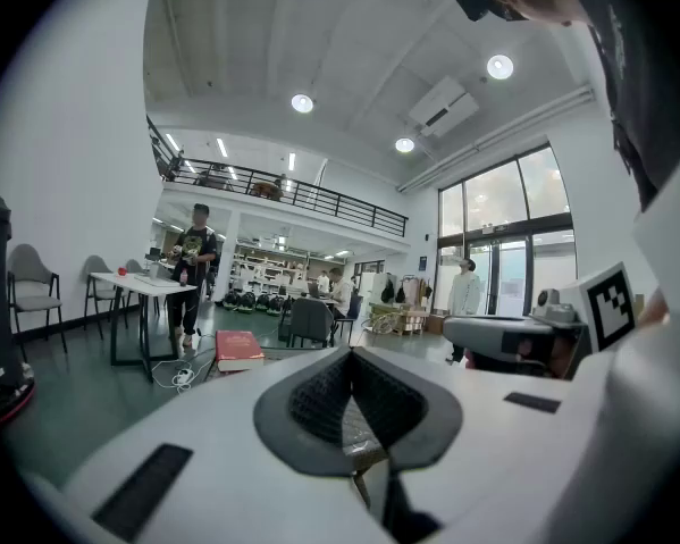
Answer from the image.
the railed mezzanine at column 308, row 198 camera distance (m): 4.57
